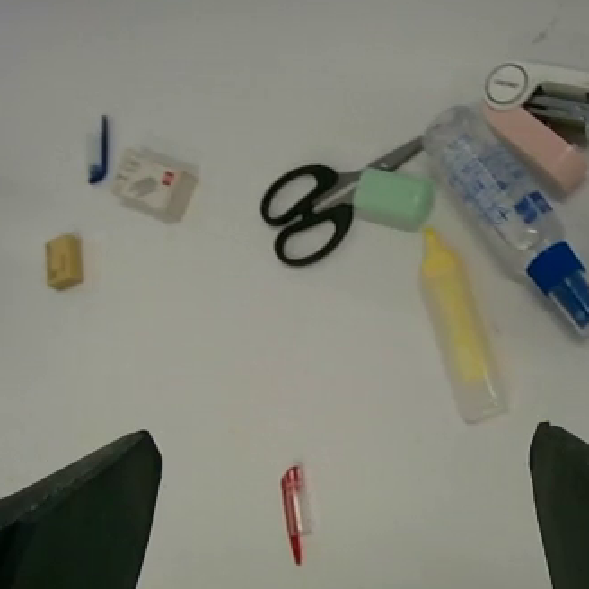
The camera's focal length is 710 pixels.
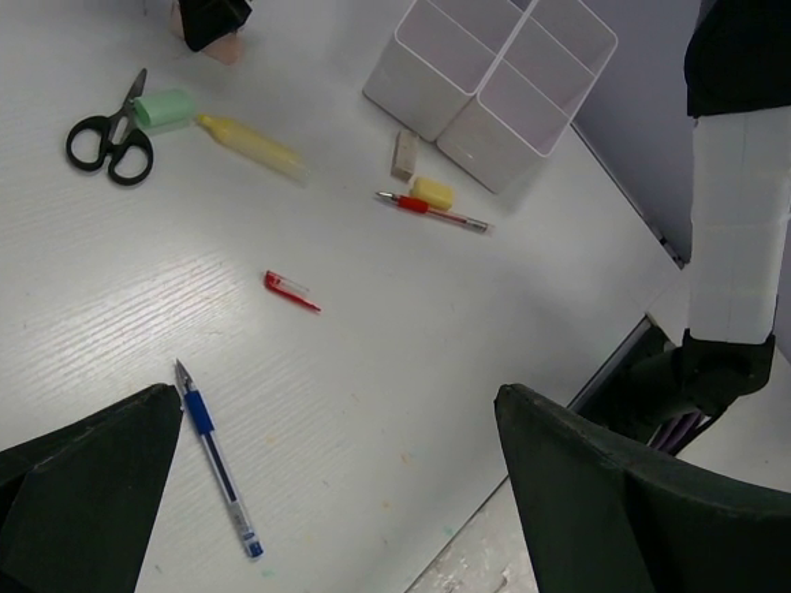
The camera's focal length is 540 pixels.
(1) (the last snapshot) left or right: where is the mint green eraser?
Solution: left
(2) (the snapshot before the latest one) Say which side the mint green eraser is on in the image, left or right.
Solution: right
